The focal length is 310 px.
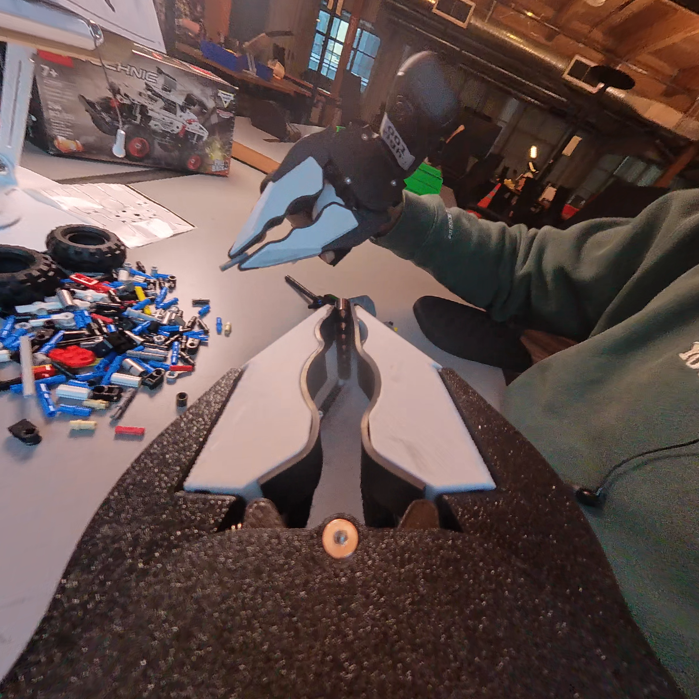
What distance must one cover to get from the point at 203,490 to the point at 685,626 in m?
0.262

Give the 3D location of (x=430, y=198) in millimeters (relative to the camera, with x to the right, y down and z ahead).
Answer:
(99, -183, 371)

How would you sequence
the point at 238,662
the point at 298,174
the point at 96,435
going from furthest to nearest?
the point at 298,174
the point at 96,435
the point at 238,662

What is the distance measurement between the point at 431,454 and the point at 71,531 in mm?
184

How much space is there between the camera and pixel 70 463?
6.74 inches

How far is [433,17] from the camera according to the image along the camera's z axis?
4710 millimetres

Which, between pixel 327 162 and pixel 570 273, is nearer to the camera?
pixel 327 162

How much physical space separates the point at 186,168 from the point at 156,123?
7.5cm

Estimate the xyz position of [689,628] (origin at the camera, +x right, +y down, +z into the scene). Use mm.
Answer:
(180, 147, 167)

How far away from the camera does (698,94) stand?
13.909 ft

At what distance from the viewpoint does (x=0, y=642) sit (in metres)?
0.122

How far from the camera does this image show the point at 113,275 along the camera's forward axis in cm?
27.8

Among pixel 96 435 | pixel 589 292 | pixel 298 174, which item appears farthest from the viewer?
pixel 589 292

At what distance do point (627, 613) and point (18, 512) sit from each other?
0.228 meters

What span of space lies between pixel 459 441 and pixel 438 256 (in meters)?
0.366

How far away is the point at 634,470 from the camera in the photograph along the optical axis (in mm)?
230

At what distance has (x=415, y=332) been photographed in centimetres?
41.9

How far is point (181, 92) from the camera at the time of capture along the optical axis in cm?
45.9

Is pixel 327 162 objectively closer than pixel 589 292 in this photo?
Yes

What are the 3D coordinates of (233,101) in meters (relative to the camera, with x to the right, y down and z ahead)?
(-0.195, -0.422, 0.516)

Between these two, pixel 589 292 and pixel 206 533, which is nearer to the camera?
pixel 206 533

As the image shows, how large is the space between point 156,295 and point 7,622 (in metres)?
0.227

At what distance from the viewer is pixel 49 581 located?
0.138 metres
